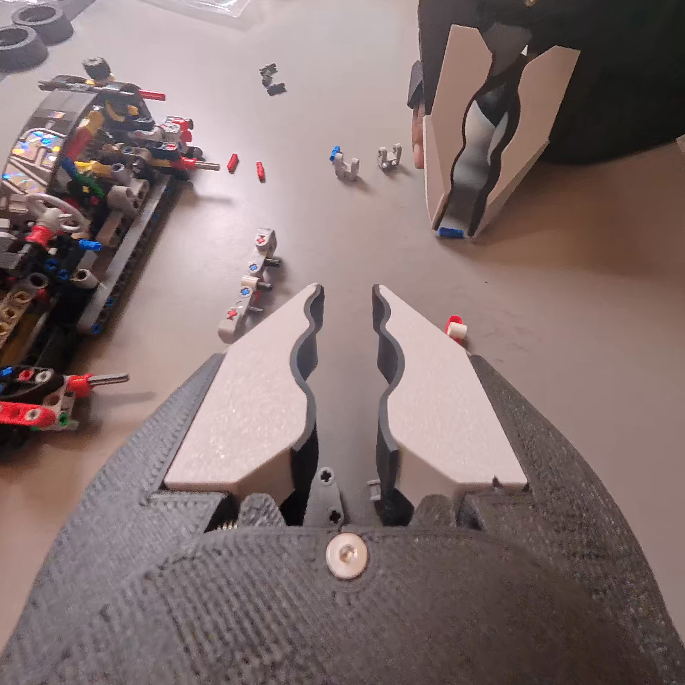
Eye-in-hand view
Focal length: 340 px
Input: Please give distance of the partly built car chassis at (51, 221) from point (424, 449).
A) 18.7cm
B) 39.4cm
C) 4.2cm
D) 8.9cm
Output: A)
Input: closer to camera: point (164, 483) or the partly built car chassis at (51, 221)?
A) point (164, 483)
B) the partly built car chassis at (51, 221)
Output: A)
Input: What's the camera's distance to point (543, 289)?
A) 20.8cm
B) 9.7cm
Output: A)
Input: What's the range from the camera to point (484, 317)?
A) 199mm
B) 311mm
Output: A)
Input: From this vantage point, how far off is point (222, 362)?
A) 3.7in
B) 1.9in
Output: A)
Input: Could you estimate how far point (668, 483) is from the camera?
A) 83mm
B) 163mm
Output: B)
